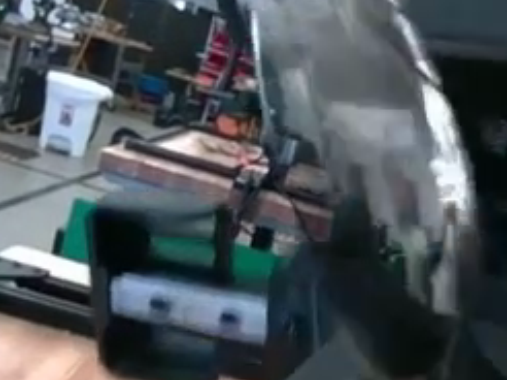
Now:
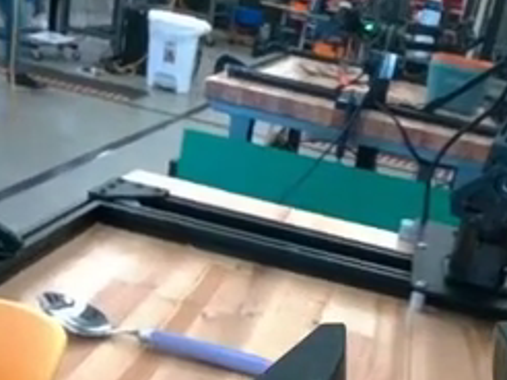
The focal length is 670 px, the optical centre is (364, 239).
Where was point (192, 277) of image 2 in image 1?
[66, 367]
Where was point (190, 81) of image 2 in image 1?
[86, 145]
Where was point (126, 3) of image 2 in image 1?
[24, 61]
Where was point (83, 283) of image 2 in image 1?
out of view
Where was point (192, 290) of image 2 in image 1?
out of view
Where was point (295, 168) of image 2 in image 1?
hidden
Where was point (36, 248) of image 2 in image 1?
out of view
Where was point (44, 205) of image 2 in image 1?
out of view
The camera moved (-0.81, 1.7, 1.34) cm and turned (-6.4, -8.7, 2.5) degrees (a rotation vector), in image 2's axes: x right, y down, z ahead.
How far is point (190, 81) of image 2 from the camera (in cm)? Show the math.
Match in image 1: (86, 145)
Lens distortion: small
With the camera's turn undone = (86, 145) rotated by (6.4, 8.7, -2.5) degrees = (189, 84)
Shift in y = 84 − 81 = 3 px, too small to triangulate
Estimated depth ≈ 511.3 cm
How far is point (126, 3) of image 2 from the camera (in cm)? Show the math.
Match in image 1: (24, 61)
Lens distortion: small
With the camera's turn undone = (24, 61) rotated by (6.4, 8.7, -2.5) degrees = (126, 5)
Shift in y = 5 − 3 = 2 px, too small to triangulate
Estimated depth ≈ 519.2 cm
